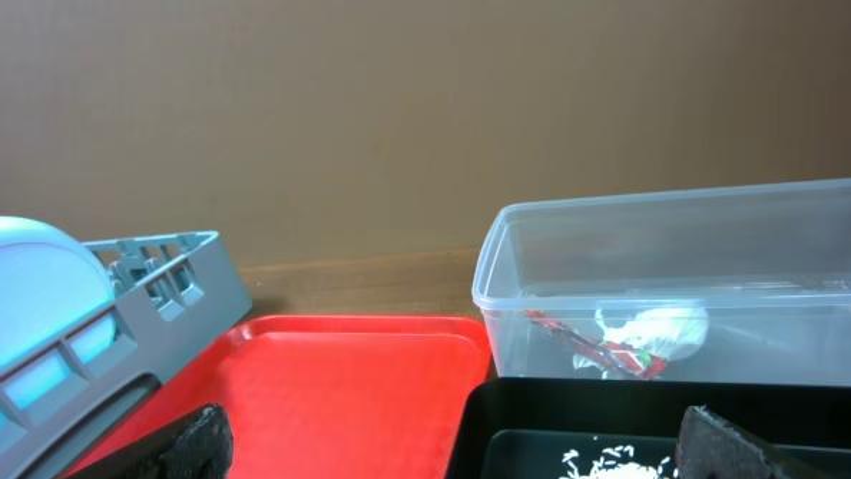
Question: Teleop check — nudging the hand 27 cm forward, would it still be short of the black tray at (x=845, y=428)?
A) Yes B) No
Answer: B

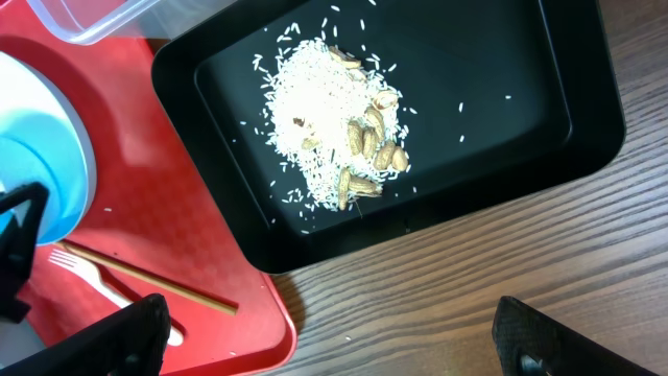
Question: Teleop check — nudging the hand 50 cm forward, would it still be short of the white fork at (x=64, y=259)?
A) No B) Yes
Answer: A

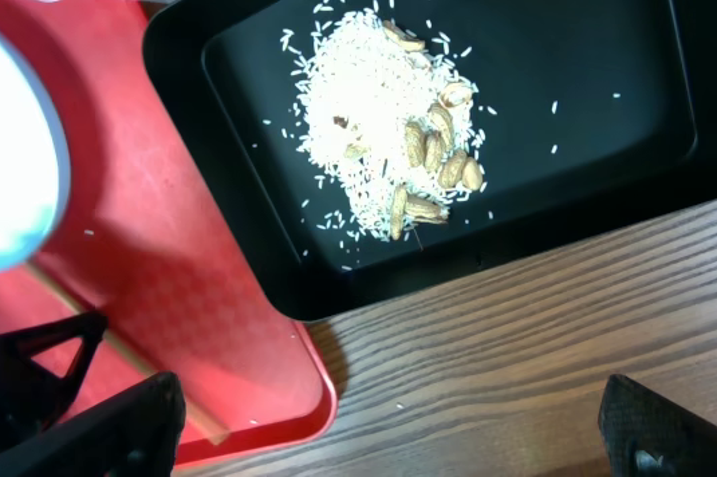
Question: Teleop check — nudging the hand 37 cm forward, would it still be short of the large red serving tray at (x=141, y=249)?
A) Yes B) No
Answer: B

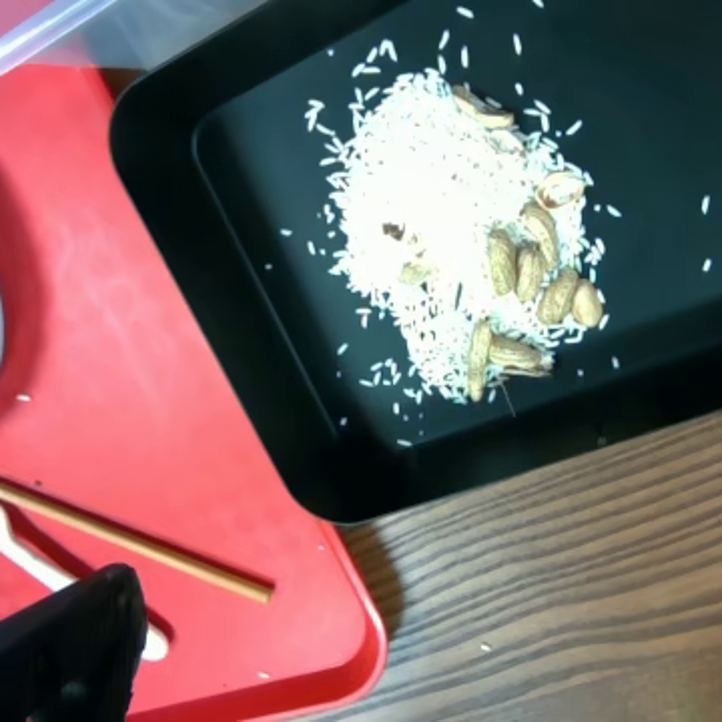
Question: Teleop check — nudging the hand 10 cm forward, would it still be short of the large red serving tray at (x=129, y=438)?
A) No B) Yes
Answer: B

